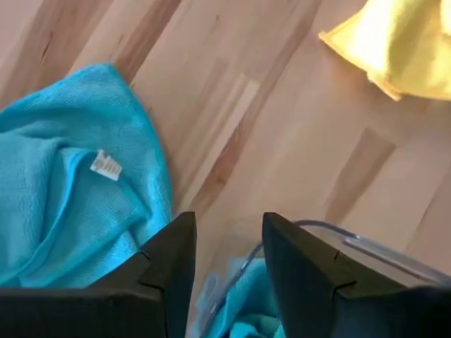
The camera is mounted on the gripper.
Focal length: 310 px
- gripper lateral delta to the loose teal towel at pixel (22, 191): left: 136 mm
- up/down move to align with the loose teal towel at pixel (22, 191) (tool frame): down: 28 mm
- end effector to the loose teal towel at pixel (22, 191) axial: 98 mm
